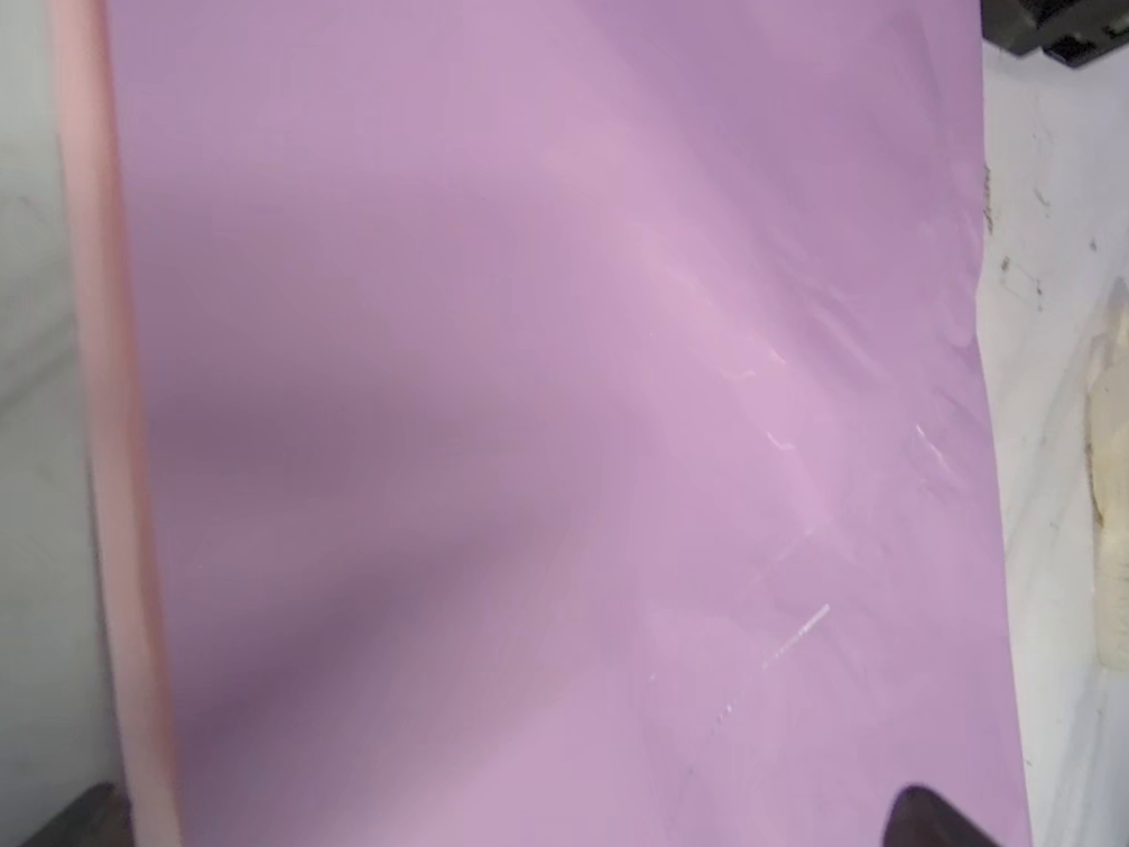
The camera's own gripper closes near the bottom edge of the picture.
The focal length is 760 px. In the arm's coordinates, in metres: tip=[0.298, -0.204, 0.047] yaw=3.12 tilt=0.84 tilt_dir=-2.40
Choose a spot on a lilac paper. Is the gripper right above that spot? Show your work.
Lilac paper: pixel (546, 11)
Going straight down, the gripper lands at: (379, 761)
Offset right in the picture ≈ 0.023 m
Offset up in the picture ≈ 0.117 m
Picture right, in the arm's axes = (cos(yaw), sin(yaw)) = (cos(3.12), sin(3.12)) = (-1.000, 0.022)
Picture up, in the arm's axes = (-sin(yaw), cos(yaw)) = (-0.022, -1.000)
Move = offset right × picture right + offset up × picture up = 0.023 × (-1.000, 0.022) + 0.117 × (-0.022, -1.000) = (-0.026, -0.116) m
New position = tip + move = (0.298, -0.204) + (-0.026, -0.116) = (0.272, -0.320) m
Length of the move = √((-0.026)² + (-0.116)²) = 0.119 m
Lined up (within 0.02 m)? 0.119 ≥ 0.02, so no
